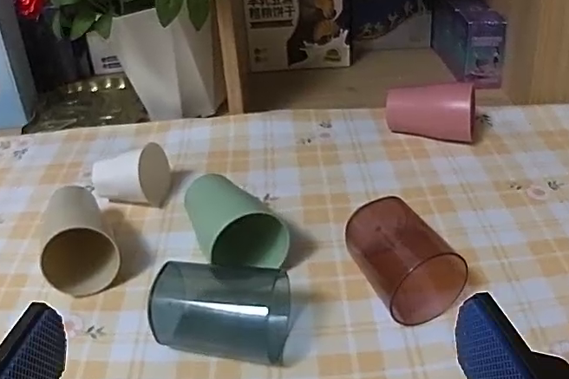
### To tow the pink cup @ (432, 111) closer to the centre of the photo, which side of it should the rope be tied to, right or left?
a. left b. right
a. left

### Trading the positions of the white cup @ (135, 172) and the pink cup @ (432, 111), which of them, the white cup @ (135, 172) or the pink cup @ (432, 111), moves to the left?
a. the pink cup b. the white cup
a. the pink cup

